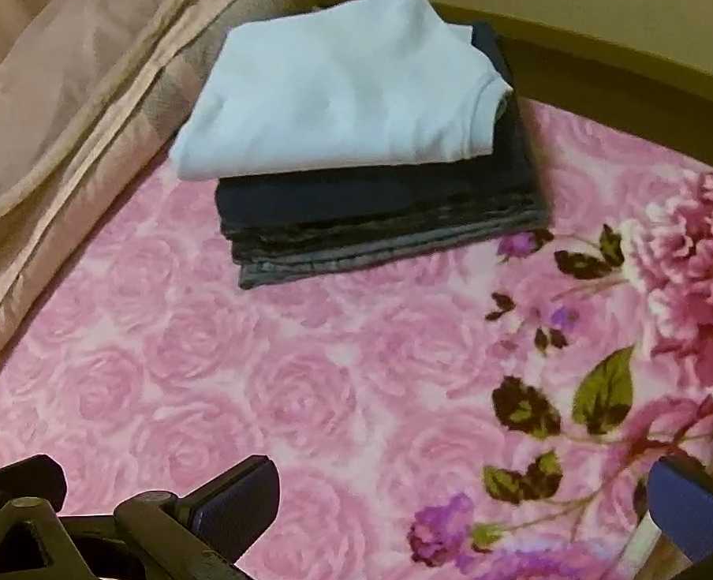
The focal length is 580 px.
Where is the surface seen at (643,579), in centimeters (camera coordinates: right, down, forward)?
(20.1, 21.1, 35.2)

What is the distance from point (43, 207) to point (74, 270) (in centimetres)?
10.2

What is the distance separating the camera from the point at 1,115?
808 millimetres

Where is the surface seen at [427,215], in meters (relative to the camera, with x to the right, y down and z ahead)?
(0.066, -0.069, 0.545)

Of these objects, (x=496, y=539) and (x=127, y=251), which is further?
(x=127, y=251)

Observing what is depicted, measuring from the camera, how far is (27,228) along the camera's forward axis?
29.04 inches

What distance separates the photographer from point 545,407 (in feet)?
1.482

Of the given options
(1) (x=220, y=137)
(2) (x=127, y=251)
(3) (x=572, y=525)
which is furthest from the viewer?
(2) (x=127, y=251)

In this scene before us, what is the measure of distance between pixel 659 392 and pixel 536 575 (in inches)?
6.92

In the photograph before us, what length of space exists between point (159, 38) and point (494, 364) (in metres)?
0.698

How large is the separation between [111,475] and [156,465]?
6.4 centimetres

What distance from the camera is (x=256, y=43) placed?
58.6cm

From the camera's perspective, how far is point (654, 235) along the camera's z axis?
496 millimetres

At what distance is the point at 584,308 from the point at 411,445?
0.191m

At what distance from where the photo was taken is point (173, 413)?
0.587 m

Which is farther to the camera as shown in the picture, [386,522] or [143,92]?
[143,92]

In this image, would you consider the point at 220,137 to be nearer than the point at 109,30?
Yes

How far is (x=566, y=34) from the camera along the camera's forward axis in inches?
59.88

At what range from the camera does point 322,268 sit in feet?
1.987

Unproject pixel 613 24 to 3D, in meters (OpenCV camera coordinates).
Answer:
(0.670, -0.739, 1.378)

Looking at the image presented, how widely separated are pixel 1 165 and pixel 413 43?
0.598 metres

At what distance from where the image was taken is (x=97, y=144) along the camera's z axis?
771mm

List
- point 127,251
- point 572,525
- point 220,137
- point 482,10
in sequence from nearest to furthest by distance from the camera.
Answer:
point 572,525 → point 220,137 → point 127,251 → point 482,10
